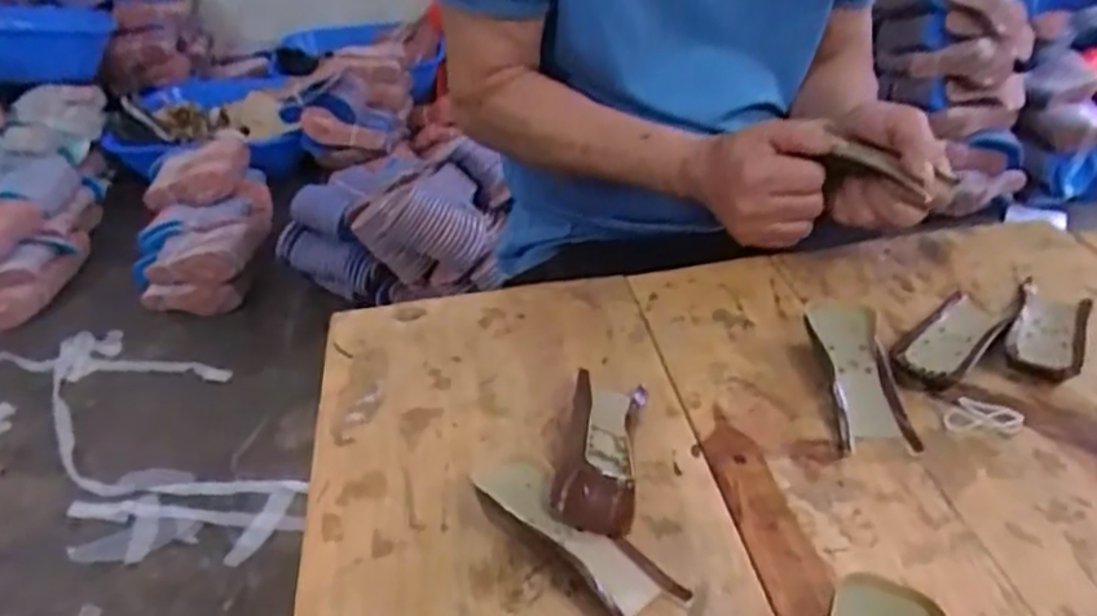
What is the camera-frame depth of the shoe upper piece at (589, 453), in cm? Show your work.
Edges: (618, 392), (585, 531)
Actual span across the line of sight ≈ 8.4 cm
Apparent span = √((618 − 585)² + (531 − 392)²) = 143 px
Focal length ≈ 780 px
Distance = focal length × actual span ÷ apparent span = 780 × 8.4 ÷ 143 = 45.8 cm
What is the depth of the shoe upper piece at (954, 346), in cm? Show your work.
Edges: (1014, 298), (930, 389)
Actual span across the line of sight ≈ 8.6 cm
Apparent span = √((1014 − 930)² + (389 − 298)²) = 124 px
Distance = focal length × actual span ÷ apparent span = 780 × 8.6 ÷ 124 = 54.1 cm
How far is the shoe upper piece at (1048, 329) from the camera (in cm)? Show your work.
Edges: (1080, 299), (1056, 382)
Actual span across the line of sight ≈ 6.0 cm
Apparent span = √((1080 − 1056)² + (382 − 299)²) = 86 px
Distance = focal length × actual span ÷ apparent span = 780 × 6.0 ÷ 86 = 54.4 cm
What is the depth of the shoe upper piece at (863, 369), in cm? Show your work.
Edges: (810, 305), (923, 450)
Actual span across the line of sight ≈ 12.0 cm
Apparent span = √((923 − 810)² + (450 − 305)²) = 184 px
Distance = focal length × actual span ÷ apparent span = 780 × 12.0 ÷ 184 = 50.9 cm
